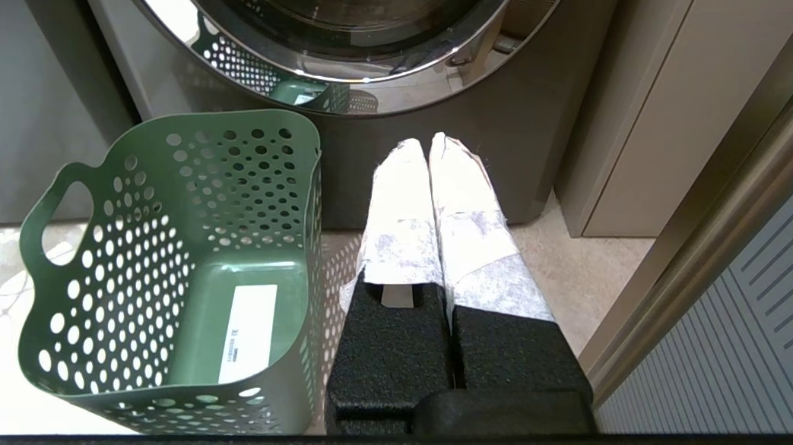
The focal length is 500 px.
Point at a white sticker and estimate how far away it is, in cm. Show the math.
Position in the image: (254, 298)
Edges: (227, 330), (271, 337)
Size in pixels = √((271 - 227)² + (337 - 330)²) = 45 px
Real size ≈ 7.1 cm
Depth = focal length · real size / size in pixels = 500 · 7.1 / 45 = 78.9 cm
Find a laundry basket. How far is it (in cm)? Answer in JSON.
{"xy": [169, 339], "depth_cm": 72.1}
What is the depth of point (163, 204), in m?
0.728
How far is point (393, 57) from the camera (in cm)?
63.1
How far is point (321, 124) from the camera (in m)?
0.727
